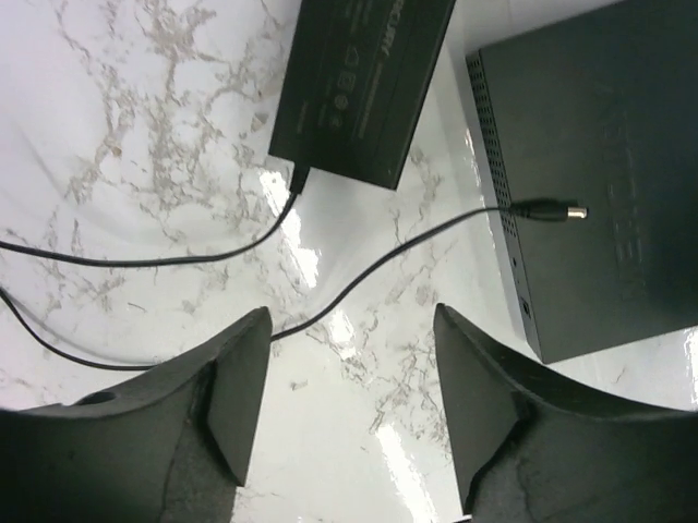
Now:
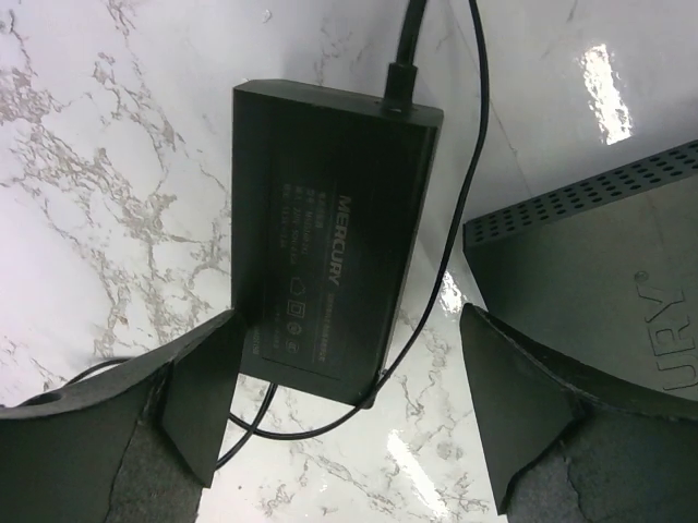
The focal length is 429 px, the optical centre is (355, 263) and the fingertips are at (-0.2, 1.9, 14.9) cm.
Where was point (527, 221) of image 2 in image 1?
[518, 38]
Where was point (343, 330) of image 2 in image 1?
[382, 109]
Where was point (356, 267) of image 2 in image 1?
[404, 42]
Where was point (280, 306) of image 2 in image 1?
[332, 79]
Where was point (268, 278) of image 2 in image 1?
[327, 48]
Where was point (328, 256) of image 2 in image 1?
[384, 26]
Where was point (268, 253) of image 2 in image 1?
[332, 23]
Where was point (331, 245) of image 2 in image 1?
[388, 16]
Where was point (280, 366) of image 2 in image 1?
[319, 147]
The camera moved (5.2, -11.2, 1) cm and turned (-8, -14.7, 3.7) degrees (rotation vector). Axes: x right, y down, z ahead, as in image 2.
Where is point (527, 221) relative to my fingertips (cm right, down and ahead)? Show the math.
Match in image 1: (518, 38)
Lens distortion: small
Without the rotation = (518, 38) rotated by (8, 14.7, -3.7) degrees = (665, -106)
Parallax in y = -106 - 221 = -327 px
Pixels from centre = -106 - 263 = -369 px
Depth = (focal length × move down - pixels from centre × move ahead) / parallax = (429 × (-11.2) - (-369) × 1) / (-327) = (-4804.8 - (-369)) / (-327) = -4435.8 / (-327) = 13.6 cm
Right of the camera = (x - centre x) × depth / focal length = (527 - 355) × 13.6 / 429 = 5.5 cm
Down from the camera = (y - centre y) × depth / focal length = (221 - 263) × 13.6 / 429 = -1.3 cm
Offset = (right, down, depth) - fingertips = (5.5, -1.3, 13.6) - (-0.2, 1.9, 14.9) = (5.7, -3.2, -1.3) cm
Between the fingers? no
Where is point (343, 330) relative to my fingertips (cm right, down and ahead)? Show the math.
Match in image 1: (382, 109)
Lens distortion: small
Without the rotation = (382, 109) rotated by (8, 14.7, -3.7) degrees = (489, 22)
Parallax in y = 22 - 330 = -308 px
Pixels from centre = 22 - 263 = -241 px
Depth = (focal length × move down - pixels from centre × move ahead) / parallax = (429 × (-11.2) - (-241) × 1) / (-308) = (-4804.8 - (-241)) / (-308) = -4563.8 / (-308) = 14.8 cm
Right of the camera = (x - centre x) × depth / focal length = (343 - 355) × 14.8 / 429 = -0.4 cm
Down from the camera = (y - centre y) × depth / focal length = (330 - 263) × 14.8 / 429 = 2.3 cm
Offset = (right, down, depth) - fingertips = (-0.4, 2.3, 14.8) - (-0.2, 1.9, 14.9) = (-0.2, 0.4, -0.1) cm
Between the fingers? yes
